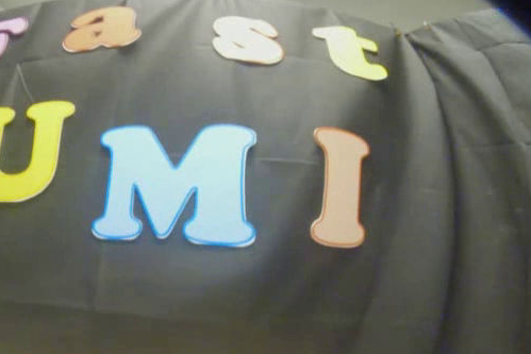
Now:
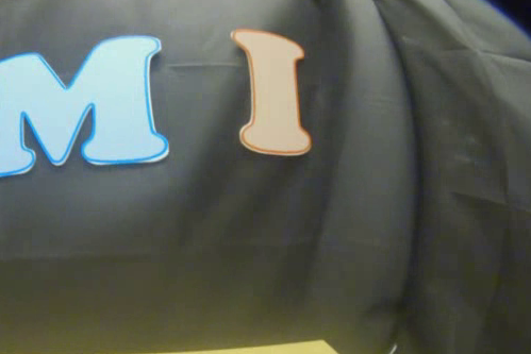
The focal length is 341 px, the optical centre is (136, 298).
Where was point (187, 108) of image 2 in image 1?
[272, 199]
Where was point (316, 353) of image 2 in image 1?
out of view
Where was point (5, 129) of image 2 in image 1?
[117, 196]
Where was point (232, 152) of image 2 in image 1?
[303, 242]
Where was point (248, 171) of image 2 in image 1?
[313, 259]
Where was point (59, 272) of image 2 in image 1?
[148, 328]
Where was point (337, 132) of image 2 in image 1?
[389, 222]
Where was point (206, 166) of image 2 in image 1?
[281, 252]
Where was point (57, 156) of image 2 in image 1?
[162, 230]
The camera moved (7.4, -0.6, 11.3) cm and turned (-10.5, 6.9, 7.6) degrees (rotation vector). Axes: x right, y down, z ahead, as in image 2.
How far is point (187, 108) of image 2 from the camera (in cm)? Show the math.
In image 1: (272, 199)
Lens distortion: too large to triangulate
Depth ~ 48.0 cm
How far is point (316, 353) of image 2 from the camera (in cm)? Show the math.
In image 1: out of view, so can't triangulate
Depth ~ 52.1 cm
